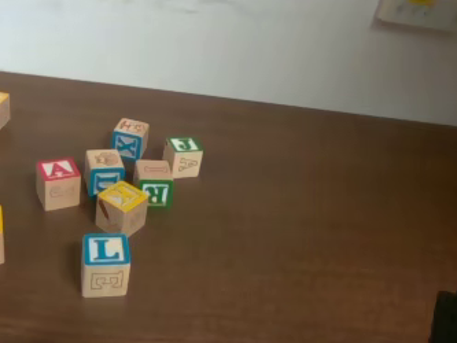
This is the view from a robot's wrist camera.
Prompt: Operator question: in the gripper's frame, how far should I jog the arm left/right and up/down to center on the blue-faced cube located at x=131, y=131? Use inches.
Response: 2.0 inches left; 4.2 inches down

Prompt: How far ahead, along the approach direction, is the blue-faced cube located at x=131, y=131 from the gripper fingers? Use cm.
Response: 34.2 centimeters

